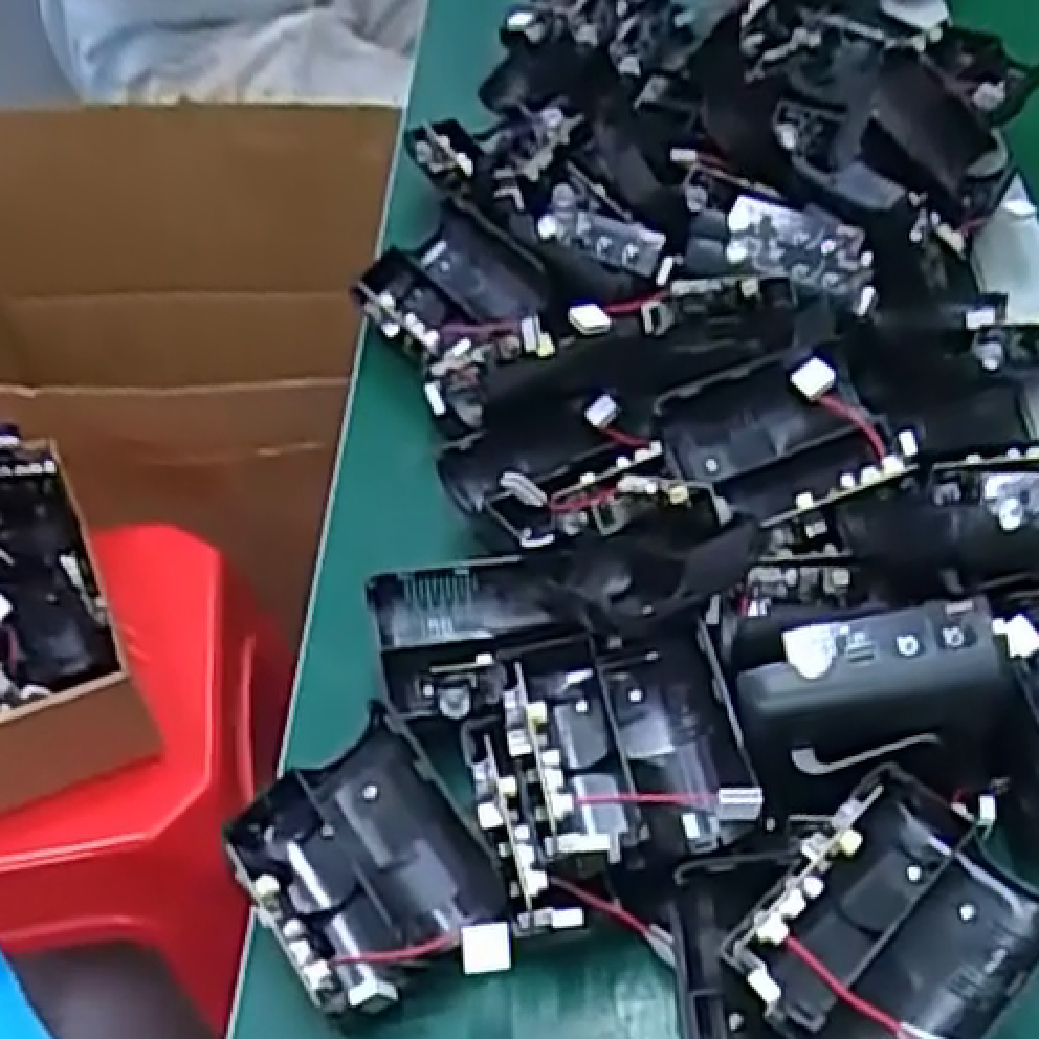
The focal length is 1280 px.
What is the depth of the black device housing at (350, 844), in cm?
39.2
